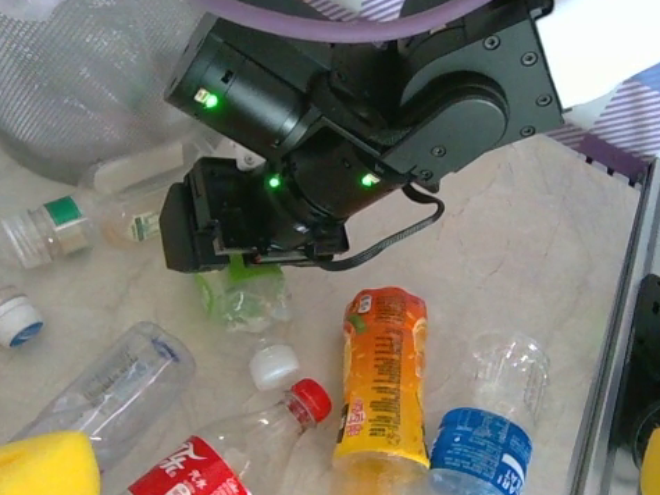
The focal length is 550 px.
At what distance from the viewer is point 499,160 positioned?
1.990 feet

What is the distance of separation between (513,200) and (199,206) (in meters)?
0.364

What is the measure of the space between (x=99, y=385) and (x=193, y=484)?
0.303 feet

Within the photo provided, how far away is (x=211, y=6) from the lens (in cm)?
19.9

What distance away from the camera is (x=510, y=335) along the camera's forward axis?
46.6 centimetres

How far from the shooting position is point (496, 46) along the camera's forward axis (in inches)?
8.21

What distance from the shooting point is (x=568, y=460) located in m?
0.409

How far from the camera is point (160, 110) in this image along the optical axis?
17.08 inches

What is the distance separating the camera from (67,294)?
0.418 m

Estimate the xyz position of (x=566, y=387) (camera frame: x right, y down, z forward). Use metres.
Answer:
(0.200, 0.118, 0.448)

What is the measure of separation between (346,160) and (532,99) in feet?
0.299

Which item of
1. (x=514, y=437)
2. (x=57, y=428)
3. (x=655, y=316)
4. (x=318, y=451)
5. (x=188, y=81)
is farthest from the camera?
(x=655, y=316)

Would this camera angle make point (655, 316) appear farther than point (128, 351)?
Yes

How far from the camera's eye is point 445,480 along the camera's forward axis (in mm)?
343

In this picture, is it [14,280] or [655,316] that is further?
[655,316]

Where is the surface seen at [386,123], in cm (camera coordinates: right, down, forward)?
(2.6, -5.6, 24.5)

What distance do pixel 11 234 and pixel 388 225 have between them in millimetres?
304

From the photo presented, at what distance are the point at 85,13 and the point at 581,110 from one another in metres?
0.587

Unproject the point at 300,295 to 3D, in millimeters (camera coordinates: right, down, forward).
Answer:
(-24, 40, 455)

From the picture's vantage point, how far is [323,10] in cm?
78.4

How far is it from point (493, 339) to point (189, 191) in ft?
0.912

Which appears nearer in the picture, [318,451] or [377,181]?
[377,181]

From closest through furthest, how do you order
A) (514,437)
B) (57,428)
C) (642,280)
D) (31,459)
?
(31,459), (57,428), (514,437), (642,280)
